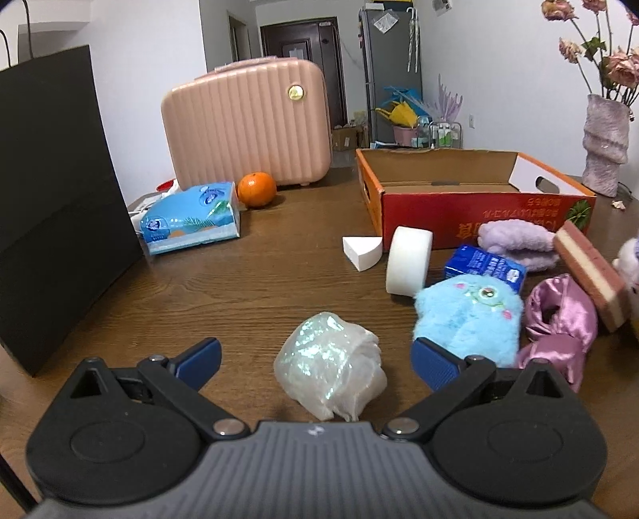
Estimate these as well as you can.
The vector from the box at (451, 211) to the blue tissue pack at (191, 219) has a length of 12 inches.
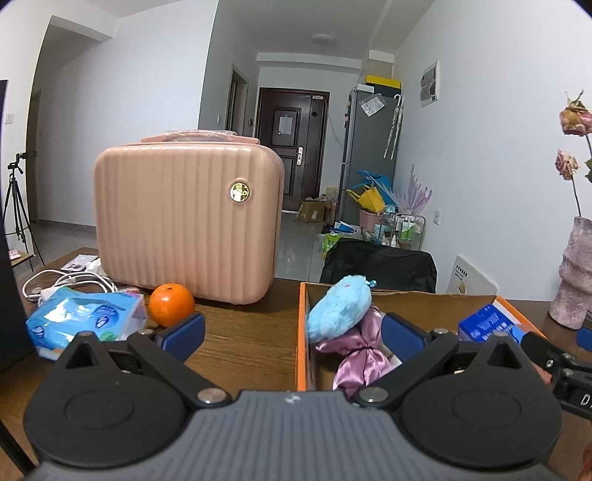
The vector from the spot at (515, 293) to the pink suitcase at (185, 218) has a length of 46 inches.
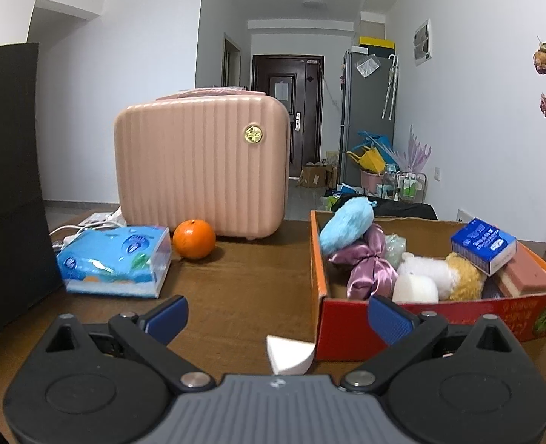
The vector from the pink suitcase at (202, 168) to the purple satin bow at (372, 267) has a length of 11 inches.
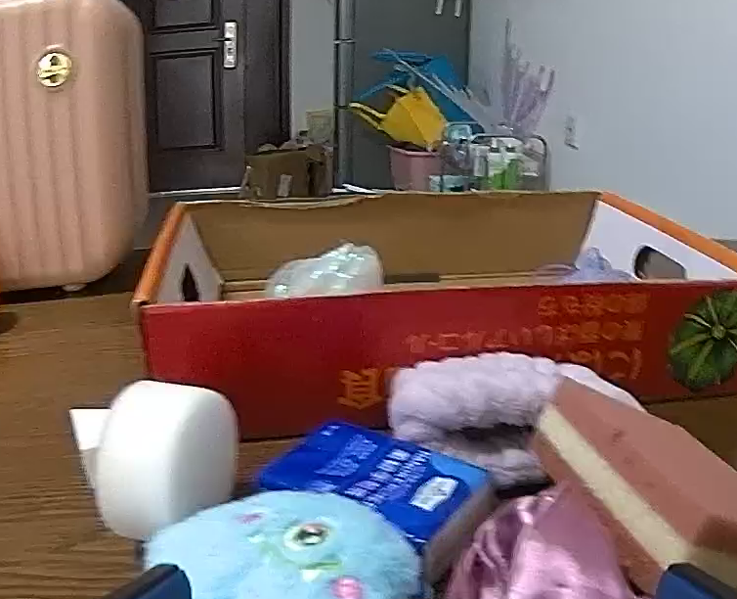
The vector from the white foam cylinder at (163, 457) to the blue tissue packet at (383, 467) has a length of 3 inches.
